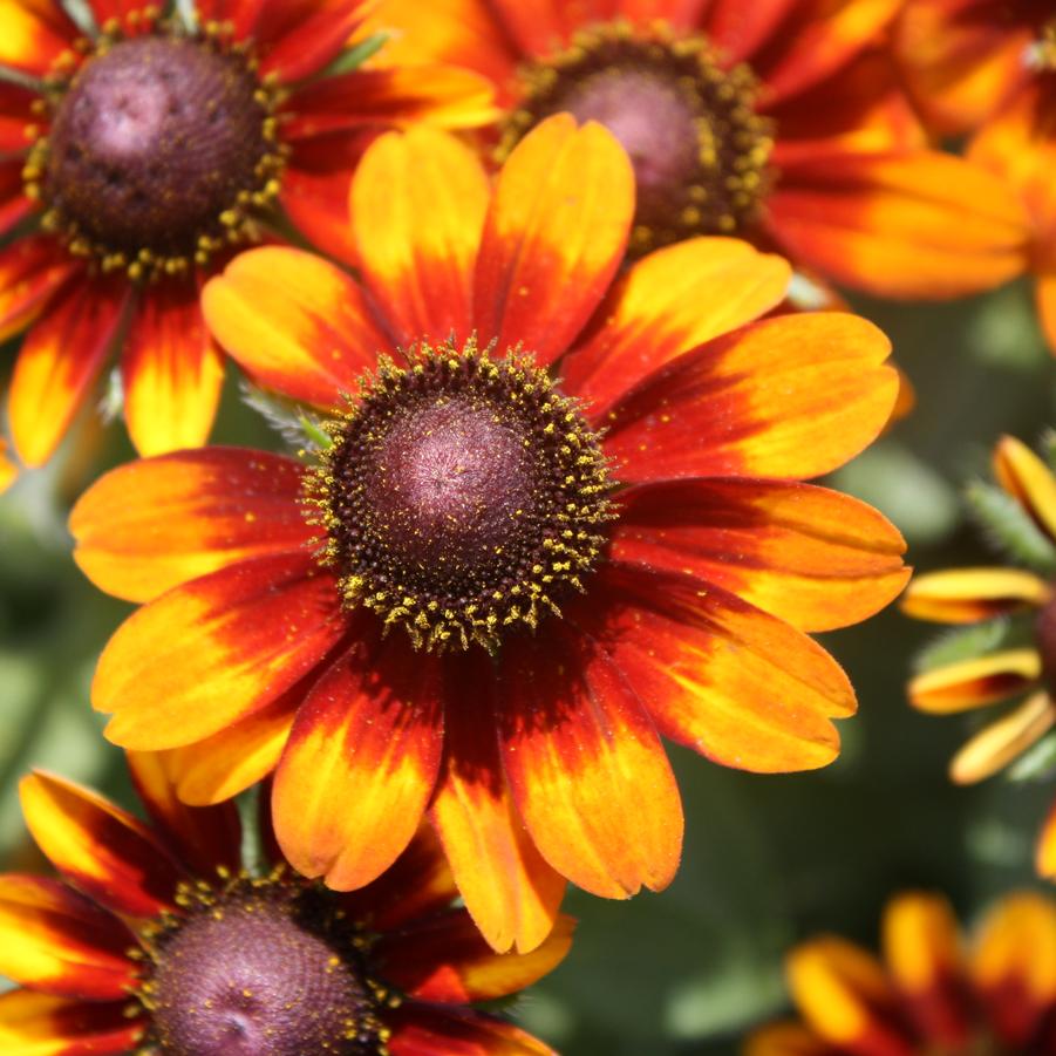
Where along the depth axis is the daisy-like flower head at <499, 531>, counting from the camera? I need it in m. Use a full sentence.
By my estimate, the daisy-like flower head at <499, 531> is 0.21 m from the camera.
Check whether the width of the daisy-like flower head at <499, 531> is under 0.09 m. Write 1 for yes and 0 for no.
1
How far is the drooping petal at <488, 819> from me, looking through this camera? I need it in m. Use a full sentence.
The drooping petal at <488, 819> has a depth from the camera of 0.22 m.
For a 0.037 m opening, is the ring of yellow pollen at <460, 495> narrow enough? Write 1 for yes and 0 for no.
1
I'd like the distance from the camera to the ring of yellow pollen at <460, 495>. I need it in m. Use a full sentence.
The distance between the lens and the ring of yellow pollen at <460, 495> is 0.21 m.
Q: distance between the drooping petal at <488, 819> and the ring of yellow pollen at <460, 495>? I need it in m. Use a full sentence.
A straight line from the drooping petal at <488, 819> to the ring of yellow pollen at <460, 495> would be 0.03 m long.
